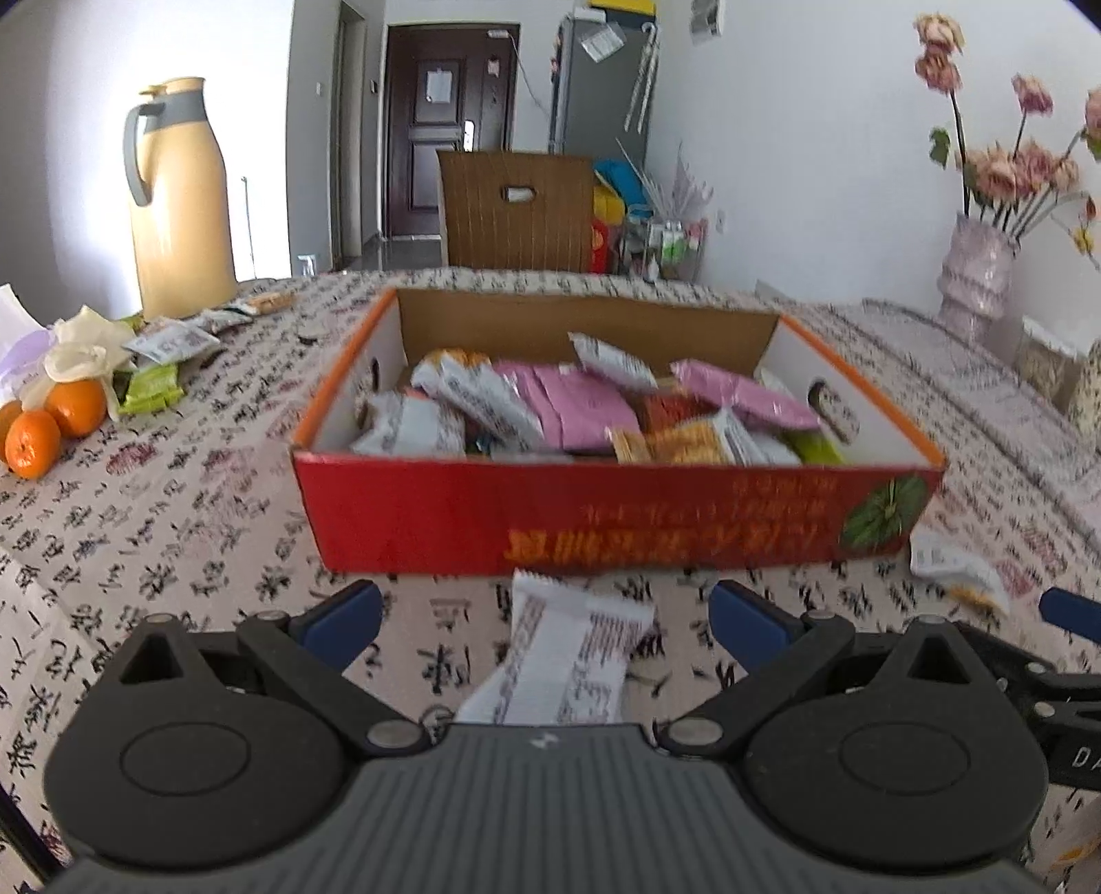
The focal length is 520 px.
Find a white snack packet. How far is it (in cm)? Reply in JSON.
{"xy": [625, 371], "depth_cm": 31.1}
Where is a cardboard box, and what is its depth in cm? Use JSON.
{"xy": [396, 516], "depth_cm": 20.4}
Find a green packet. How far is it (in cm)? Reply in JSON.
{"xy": [155, 389], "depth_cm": 32.5}
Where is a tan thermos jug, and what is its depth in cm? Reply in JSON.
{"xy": [173, 166], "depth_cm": 40.2}
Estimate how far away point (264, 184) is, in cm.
210.5
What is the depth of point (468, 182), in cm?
105.8
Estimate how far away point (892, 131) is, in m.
0.82
